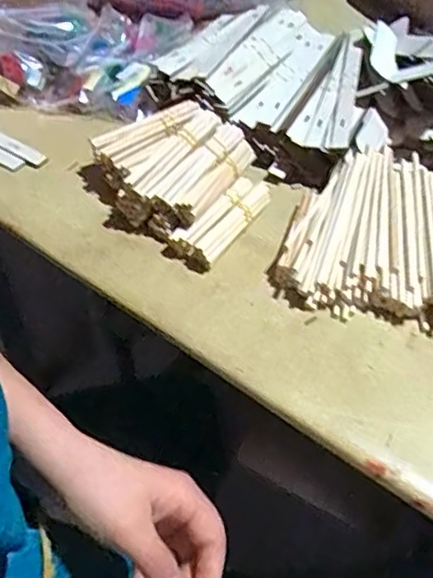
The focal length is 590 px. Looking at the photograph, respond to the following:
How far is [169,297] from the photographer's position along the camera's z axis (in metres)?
0.45

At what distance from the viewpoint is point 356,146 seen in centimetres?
52.8

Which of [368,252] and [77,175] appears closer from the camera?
[368,252]

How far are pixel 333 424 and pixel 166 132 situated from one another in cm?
29.1

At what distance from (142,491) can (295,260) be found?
199mm

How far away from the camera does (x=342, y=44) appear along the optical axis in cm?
62.8

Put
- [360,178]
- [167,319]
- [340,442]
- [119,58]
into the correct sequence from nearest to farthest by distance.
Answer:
[340,442]
[167,319]
[360,178]
[119,58]

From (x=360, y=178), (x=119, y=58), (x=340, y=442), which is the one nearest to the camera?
(x=340, y=442)

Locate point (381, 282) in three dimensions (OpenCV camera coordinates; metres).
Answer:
(0.125, -0.004, 0.437)

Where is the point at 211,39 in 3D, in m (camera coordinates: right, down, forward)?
(-0.004, -0.262, 0.641)

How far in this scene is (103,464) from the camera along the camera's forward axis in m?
0.39

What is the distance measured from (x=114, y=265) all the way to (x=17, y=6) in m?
0.33

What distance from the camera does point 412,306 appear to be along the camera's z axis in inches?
16.89

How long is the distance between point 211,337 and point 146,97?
11.26 inches

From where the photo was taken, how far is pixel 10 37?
0.61 meters

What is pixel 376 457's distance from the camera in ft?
1.19

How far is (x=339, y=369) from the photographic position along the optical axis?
40.8 cm

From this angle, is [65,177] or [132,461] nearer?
[132,461]

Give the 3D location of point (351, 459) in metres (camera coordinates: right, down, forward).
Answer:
(0.086, 0.110, 0.368)

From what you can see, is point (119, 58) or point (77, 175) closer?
point (77, 175)

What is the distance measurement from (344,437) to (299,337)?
86 mm

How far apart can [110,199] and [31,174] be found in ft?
0.27

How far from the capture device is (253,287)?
0.46 metres
